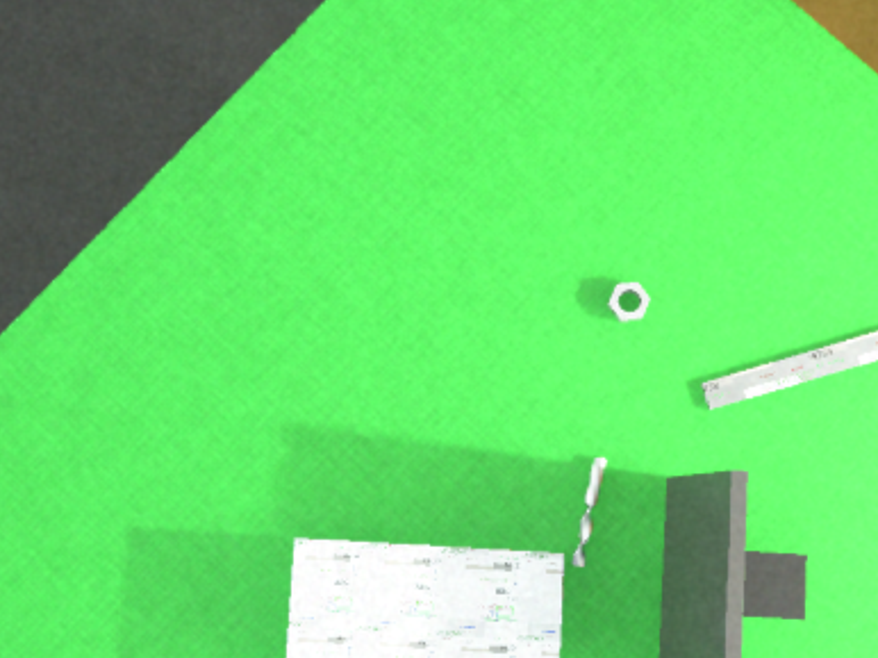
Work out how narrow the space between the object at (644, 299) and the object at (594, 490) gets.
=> 9.7cm
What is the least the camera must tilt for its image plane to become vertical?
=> 82°
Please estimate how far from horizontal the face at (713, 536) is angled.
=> 80°
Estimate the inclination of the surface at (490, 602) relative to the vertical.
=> 90°
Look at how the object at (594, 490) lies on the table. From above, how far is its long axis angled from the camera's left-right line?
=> 77°
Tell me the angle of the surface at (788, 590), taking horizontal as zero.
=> 0°
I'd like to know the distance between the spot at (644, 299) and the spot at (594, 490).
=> 13.9cm
